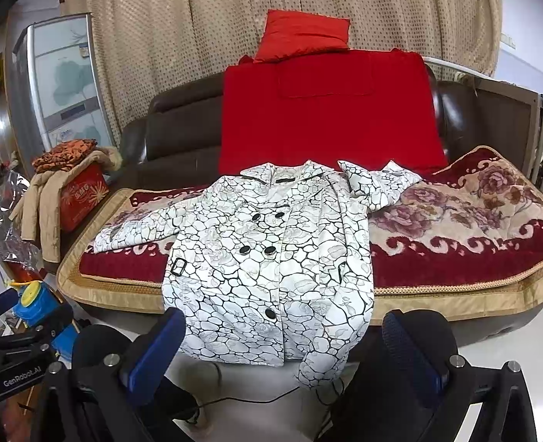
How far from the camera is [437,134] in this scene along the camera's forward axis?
718 mm

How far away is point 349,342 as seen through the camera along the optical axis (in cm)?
36.0

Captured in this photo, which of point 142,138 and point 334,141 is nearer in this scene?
point 334,141

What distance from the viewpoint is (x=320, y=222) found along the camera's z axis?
0.482 m

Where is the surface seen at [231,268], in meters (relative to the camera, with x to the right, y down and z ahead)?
(-0.078, 0.092, 0.453)

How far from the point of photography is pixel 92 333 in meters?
0.302

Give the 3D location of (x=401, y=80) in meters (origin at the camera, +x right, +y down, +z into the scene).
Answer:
(0.505, -0.571, 0.722)

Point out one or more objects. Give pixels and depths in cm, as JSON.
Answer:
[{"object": "coat", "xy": [270, 260], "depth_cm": 44.7}]

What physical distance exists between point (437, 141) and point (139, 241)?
3.489 feet

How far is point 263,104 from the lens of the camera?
34.23 inches

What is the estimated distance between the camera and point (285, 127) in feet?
2.791

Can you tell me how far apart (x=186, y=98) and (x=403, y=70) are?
970 millimetres

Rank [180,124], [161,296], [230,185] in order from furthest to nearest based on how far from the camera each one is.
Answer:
[180,124] > [230,185] > [161,296]

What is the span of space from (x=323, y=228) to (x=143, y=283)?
1.469 feet

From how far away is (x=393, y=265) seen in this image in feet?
1.321

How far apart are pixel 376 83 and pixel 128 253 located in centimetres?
102.9

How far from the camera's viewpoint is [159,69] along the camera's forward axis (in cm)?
103.7

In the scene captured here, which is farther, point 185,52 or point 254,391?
point 185,52
